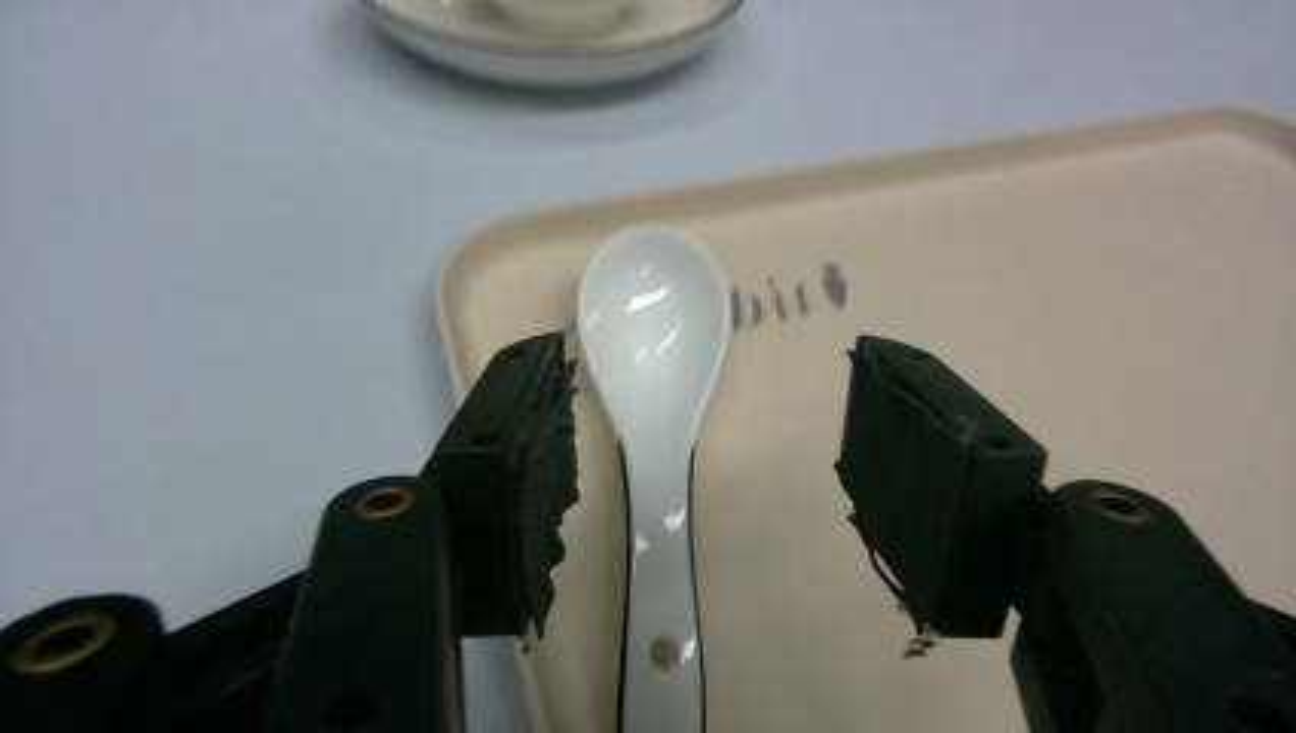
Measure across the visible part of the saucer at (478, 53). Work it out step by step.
Real span: about 12.3 cm
Opposite edges: (401, 44), (707, 44)
Span in the image = 707 - 401 = 306 px
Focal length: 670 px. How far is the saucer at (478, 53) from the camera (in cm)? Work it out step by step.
Depth = focal length * real span / span in the image = 670 * 12.3 / 306 = 26.9 cm
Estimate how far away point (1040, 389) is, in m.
0.201
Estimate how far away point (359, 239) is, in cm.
22.1
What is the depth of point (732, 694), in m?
0.141
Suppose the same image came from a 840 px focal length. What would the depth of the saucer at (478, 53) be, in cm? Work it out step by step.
Depth = focal length * real span / span in the image = 840 * 12.3 / 306 = 33.8 cm
